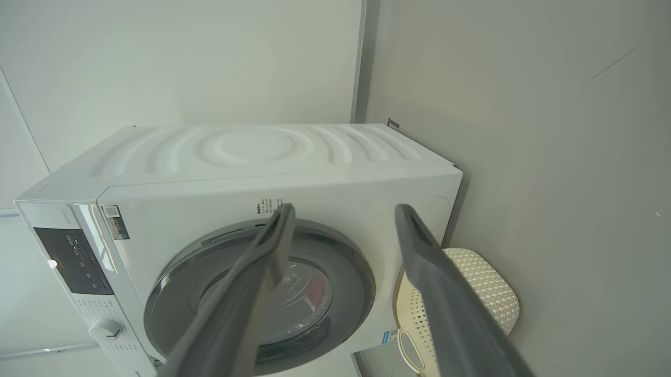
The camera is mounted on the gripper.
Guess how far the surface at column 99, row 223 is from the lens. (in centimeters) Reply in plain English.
The depth of the surface at column 99, row 223 is 38.4 cm.
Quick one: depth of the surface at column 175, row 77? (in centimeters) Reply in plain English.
The surface at column 175, row 77 sits 77.6 cm from the camera.
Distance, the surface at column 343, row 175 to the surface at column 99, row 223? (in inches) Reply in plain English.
The distance from the surface at column 343, row 175 to the surface at column 99, row 223 is 15.9 in.
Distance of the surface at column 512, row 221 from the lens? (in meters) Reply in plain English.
The depth of the surface at column 512, row 221 is 0.464 m.
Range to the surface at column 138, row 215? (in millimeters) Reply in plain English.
The camera is separated from the surface at column 138, row 215 by 395 mm.
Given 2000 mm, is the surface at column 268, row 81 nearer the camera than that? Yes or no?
yes
